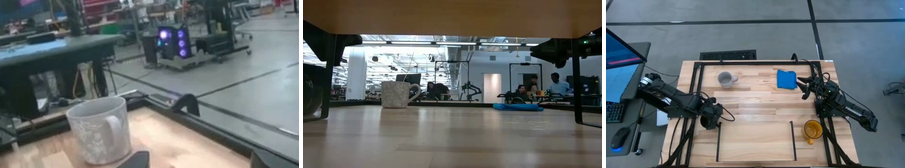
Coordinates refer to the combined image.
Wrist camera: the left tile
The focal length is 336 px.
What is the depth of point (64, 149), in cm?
65.7
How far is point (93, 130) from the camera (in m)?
0.540
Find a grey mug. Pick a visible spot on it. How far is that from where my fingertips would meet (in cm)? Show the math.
Where the fingertips would meet: pixel (200, 161), depth ≈ 10.9 cm
Grey mug: pixel (99, 128), depth ≈ 53.9 cm
Forward = object depth - fingertip depth = 53.9 - 10.9 = 43.0 cm
Right of the fingertips ≈ -12.1 cm
Down from the fingertips ≈ 2.0 cm
Total distance = sqrt(forward^2 + right^2 + down^2) = sqrt(43.0^2 + (-12.1)^2 + 2.0^2) = 44.7 cm
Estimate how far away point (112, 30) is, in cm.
534.0
